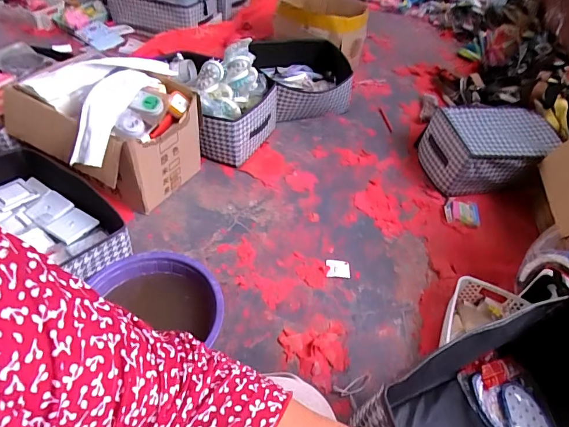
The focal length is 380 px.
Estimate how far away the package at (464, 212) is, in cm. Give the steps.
Edges: (443, 209), (479, 215)
Actual span ≈ 11.7 cm
Apparent span = sqrt((479 - 443)^2 + (215 - 209)^2) = 36 px
Distance = focal length * actual span / apparent span = 380 * 11.7 / 36 = 123.5 cm
